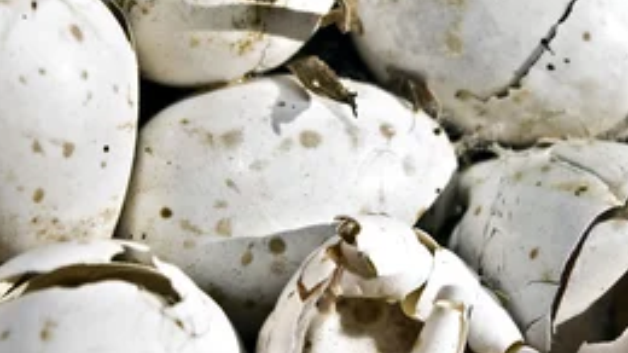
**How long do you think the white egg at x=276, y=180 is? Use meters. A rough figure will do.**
0.05 meters

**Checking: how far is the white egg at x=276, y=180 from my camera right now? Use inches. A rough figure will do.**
12 inches

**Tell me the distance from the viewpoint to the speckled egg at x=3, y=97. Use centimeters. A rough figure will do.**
29 centimeters

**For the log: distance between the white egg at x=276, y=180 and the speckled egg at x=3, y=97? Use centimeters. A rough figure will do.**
4 centimeters

